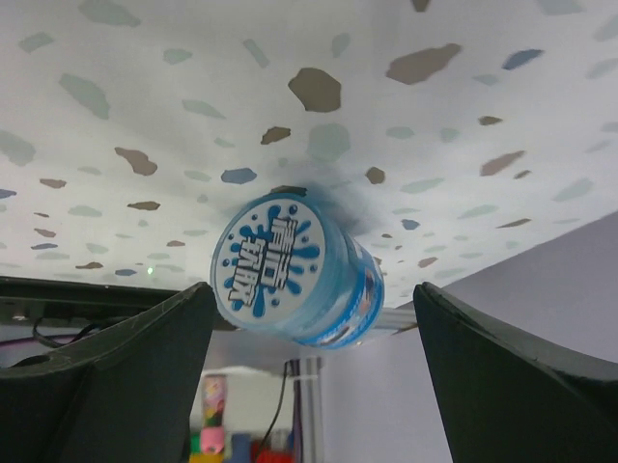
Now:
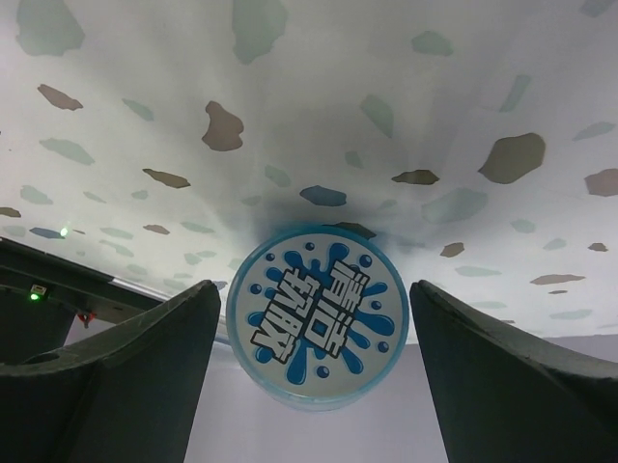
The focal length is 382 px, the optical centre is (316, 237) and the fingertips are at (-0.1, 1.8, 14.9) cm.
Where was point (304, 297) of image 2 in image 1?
[256, 254]
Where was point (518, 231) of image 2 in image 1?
[401, 139]
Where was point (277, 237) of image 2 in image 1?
[233, 220]
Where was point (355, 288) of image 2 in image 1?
[289, 233]
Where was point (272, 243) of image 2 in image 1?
[231, 226]
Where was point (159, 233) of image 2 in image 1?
[180, 246]
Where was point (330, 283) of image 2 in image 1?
[272, 237]
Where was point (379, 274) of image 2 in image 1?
[303, 215]
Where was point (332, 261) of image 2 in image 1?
[271, 221]
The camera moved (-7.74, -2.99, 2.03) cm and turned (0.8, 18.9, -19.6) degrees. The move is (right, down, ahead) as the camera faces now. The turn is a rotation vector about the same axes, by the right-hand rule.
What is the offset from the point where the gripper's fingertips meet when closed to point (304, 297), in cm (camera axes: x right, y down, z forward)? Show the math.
Match in image 1: (256, 254)
Lens distortion: small
With the camera's turn undone = (256, 254) rotated by (-0.8, -18.9, 19.6) degrees = (113, 215)
Disparity in x = 113 - 304 = -191 px
Pixels from centre = 113 - 316 = -203 px
Depth = (focal length * move right - pixels from centre * move ahead) / disparity = (382 * (-7.74) - (-203) * 2.03) / (-191) = (-2956.68 - (-412.09)) / (-191) = -2544.59 / (-191) = 13.3 cm
Right of the camera = (x - centre x) * depth / focal length = (304 - 316) * 13.3 / 382 = -0.4 cm
Down from the camera = (y - centre y) * depth / focal length = (297 - 237) * 13.3 / 382 = 2.1 cm
From the fingertips = (right, down, depth) - fingertips = (-0.4, 2.1, 13.3) - (-0.1, 1.8, 14.9) = (-0.3, 0.3, -1.6) cm
Is that point where the fingertips would close? yes
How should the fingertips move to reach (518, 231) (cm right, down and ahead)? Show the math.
Match in image 1: (401, 139)
Lens distortion: small
With the camera's turn undone = (401, 139) rotated by (-0.8, -18.9, 19.6) degrees = (302, 159)
Disparity in x = 302 - 518 = -216 px
Pixels from centre = 302 - 316 = -14 px
Depth = (focal length * move right - pixels from centre * move ahead) / disparity = (382 * (-7.74) - (-14) * 2.03) / (-216) = (-2956.68 - (-28.42)) / (-216) = -2928.26 / (-216) = 13.6 cm
Right of the camera = (x - centre x) * depth / focal length = (518 - 316) * 13.6 / 382 = 7.2 cm
Down from the camera = (y - centre y) * depth / focal length = (231 - 237) * 13.6 / 382 = -0.2 cm
From the fingertips = (right, down, depth) - fingertips = (7.2, -0.2, 13.6) - (-0.1, 1.8, 14.9) = (7.3, -2.0, -1.3) cm
Is that point where the fingertips would close? no
